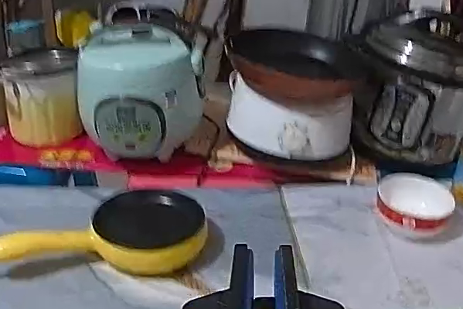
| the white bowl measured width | 12.1 cm |
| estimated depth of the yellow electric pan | 57.3 cm |
